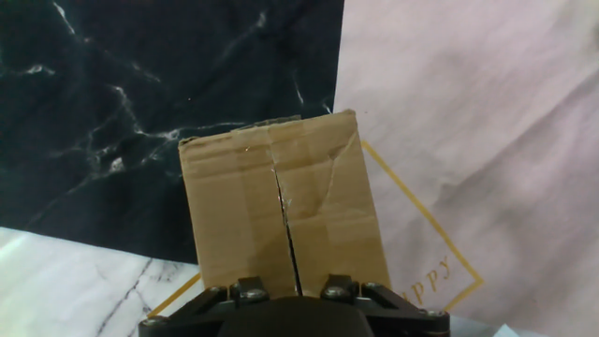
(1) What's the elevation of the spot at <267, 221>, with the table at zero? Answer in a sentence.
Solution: Relative to the table, the height of the spot at <267, 221> is 144 millimeters.
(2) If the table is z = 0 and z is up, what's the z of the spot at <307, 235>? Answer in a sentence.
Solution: The spot at <307, 235> is 142 millimeters above the table.
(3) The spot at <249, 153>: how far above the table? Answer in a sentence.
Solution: The spot at <249, 153> is 144 millimeters above the table.
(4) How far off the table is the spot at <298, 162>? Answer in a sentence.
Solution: The spot at <298, 162> is 142 millimeters above the table.
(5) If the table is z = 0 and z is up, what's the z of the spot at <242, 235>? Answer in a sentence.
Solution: The spot at <242, 235> is 145 millimeters above the table.
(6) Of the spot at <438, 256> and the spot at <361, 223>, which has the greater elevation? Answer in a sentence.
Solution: Of the spot at <438, 256> and the spot at <361, 223>, the spot at <361, 223> is higher.
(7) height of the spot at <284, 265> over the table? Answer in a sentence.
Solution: Relative to the table, the height of the spot at <284, 265> is 142 millimeters.
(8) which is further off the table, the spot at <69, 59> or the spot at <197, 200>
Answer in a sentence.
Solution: The one that's higher is the spot at <197, 200>.
